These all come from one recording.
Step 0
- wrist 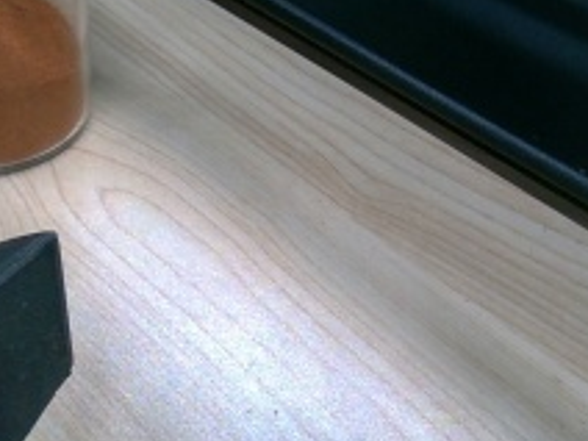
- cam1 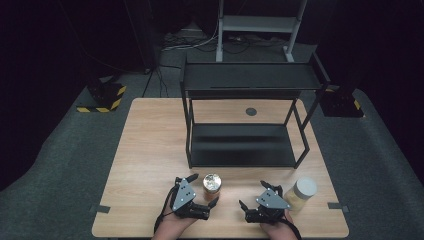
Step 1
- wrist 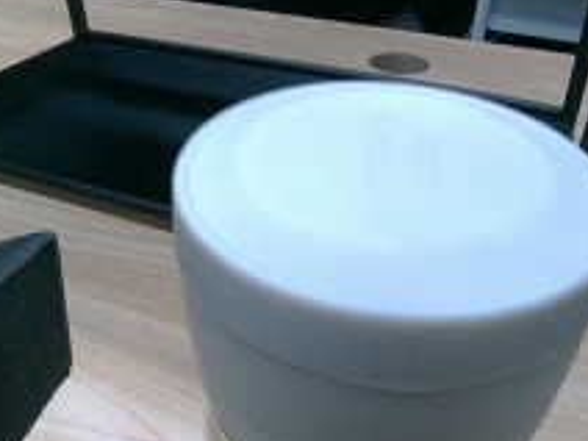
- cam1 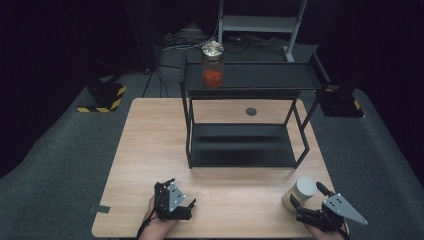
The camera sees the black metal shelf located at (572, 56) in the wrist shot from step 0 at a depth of 333 millimetres.
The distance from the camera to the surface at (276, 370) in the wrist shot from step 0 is 187 millimetres.
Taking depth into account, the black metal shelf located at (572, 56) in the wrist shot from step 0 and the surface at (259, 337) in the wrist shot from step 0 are 252 millimetres apart.
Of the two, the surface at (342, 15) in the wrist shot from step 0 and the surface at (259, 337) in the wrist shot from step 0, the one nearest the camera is the surface at (259, 337) in the wrist shot from step 0.
